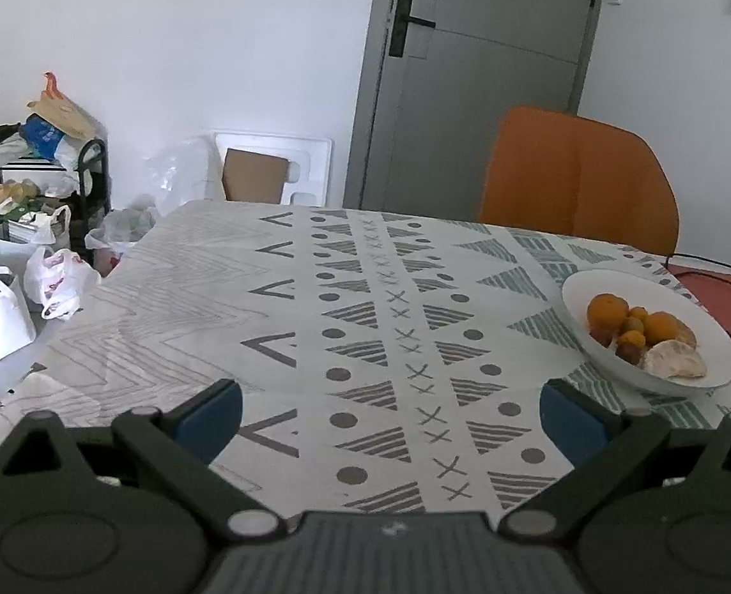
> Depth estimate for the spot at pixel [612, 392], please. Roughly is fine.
~365 millimetres
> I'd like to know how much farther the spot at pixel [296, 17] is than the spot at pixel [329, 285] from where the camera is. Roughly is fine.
~1029 millimetres
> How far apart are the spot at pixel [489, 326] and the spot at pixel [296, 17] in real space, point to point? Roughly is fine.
~1514 millimetres
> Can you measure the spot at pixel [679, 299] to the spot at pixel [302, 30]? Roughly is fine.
~1540 millimetres
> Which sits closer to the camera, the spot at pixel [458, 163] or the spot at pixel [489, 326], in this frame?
The spot at pixel [489, 326]
